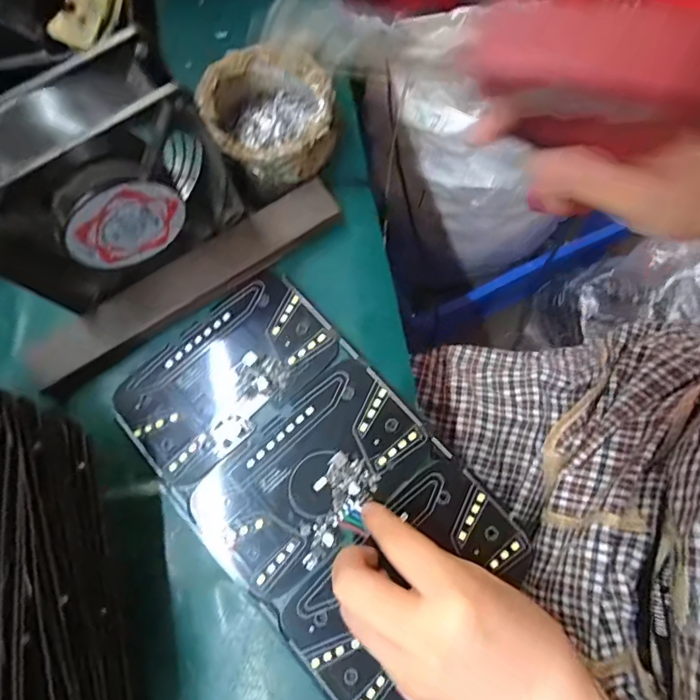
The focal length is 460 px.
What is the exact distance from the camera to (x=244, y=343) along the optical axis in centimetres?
28.5

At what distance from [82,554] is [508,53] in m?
0.312

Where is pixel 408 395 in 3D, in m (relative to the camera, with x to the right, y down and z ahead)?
(0.035, 0.027, 0.275)

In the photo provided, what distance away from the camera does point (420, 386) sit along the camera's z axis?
0.382 metres

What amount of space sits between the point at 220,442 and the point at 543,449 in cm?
25.0

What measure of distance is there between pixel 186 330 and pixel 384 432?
13.9cm

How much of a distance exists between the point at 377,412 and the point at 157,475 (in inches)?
5.22

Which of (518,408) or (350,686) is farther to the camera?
(518,408)

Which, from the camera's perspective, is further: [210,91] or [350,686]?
[210,91]

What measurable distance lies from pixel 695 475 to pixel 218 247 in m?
0.288

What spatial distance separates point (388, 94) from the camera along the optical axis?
1.700ft

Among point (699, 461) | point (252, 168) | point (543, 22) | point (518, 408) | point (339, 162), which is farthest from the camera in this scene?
point (518, 408)

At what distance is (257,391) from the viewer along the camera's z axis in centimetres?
27.8

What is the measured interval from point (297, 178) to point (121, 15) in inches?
7.04

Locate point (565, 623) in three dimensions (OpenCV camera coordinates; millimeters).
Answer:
(140, 177, 301)

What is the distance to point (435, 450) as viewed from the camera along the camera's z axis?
269 millimetres

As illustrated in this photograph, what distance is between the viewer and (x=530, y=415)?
36.7cm

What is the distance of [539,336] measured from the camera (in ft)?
3.206

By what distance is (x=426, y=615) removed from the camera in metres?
0.186

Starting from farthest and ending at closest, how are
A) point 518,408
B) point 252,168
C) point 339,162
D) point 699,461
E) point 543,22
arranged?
point 518,408, point 339,162, point 252,168, point 699,461, point 543,22

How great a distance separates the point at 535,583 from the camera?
1.090ft

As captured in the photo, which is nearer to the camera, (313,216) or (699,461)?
(699,461)

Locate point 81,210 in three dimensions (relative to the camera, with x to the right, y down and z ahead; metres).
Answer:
(-0.127, -0.066, 0.218)
